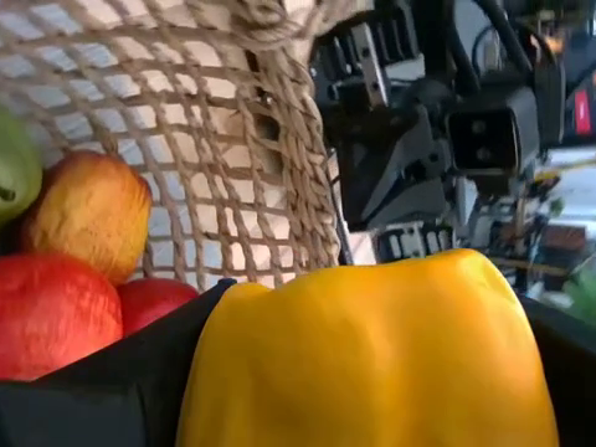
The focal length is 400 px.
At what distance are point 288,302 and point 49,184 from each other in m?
0.188

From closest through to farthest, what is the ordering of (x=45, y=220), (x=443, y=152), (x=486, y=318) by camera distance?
(x=486, y=318) < (x=45, y=220) < (x=443, y=152)

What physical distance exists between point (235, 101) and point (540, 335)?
0.702 feet

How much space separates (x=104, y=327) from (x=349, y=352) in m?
0.153

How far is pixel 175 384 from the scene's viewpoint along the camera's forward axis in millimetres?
69

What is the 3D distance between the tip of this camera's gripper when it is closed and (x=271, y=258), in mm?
173

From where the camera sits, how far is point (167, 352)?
6.8 centimetres

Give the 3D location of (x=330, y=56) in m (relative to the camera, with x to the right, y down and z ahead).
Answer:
(0.021, -0.106, 0.255)

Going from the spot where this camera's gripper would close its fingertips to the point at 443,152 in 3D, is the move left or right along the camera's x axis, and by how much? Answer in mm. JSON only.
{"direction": "right", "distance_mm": 73}

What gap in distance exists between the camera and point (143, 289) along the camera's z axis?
0.756 ft

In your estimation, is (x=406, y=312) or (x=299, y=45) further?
(x=299, y=45)

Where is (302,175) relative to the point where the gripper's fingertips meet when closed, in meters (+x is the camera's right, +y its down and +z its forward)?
(-0.015, -0.049, 0.142)

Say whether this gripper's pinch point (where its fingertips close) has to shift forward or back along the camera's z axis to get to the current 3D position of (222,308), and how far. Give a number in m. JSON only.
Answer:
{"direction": "back", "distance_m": 0.027}

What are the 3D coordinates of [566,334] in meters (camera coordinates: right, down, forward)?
(0.049, 0.020, 0.070)

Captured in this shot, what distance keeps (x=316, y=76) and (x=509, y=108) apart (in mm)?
121

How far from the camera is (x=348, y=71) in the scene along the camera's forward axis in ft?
0.824

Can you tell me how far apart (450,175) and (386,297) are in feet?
0.655

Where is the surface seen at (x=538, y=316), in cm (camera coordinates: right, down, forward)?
(4.9, 1.9, 7.8)

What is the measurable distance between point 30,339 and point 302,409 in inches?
5.61

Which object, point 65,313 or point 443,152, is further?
point 443,152

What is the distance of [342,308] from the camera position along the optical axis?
0.235 ft

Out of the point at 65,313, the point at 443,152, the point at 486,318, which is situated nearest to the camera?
the point at 486,318

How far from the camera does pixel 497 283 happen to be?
0.077 metres

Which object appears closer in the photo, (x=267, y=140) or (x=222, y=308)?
(x=222, y=308)

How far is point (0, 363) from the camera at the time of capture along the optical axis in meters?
0.156

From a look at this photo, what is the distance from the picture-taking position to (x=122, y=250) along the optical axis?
22.6 cm

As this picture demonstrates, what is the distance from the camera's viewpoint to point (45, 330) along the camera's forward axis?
0.543ft
